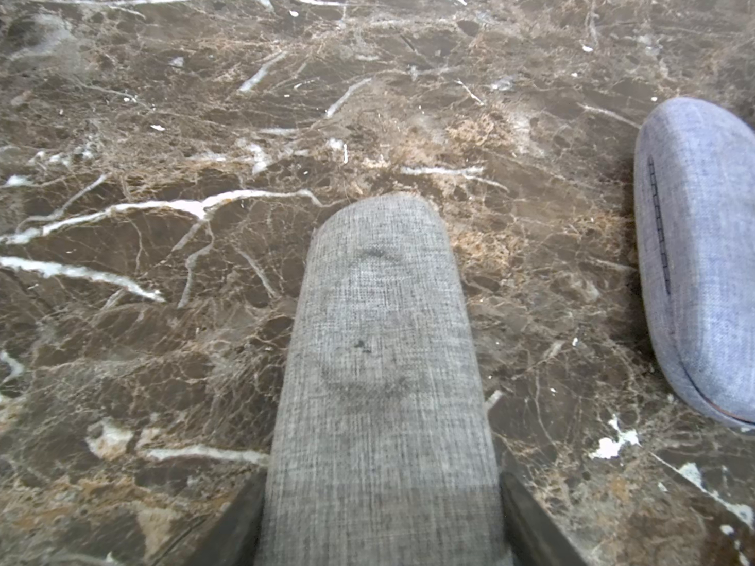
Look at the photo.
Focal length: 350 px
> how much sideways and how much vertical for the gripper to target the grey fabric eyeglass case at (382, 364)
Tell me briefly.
Jog 0 millimeters right and 28 millimeters up.
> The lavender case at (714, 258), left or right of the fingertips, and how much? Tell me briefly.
136 millimeters right, roughly.
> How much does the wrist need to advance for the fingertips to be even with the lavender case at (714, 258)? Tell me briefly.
Roughly 69 millimeters ahead of the tips.
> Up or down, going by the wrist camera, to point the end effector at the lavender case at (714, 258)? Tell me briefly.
Shift up, then it points at the lavender case at (714, 258).
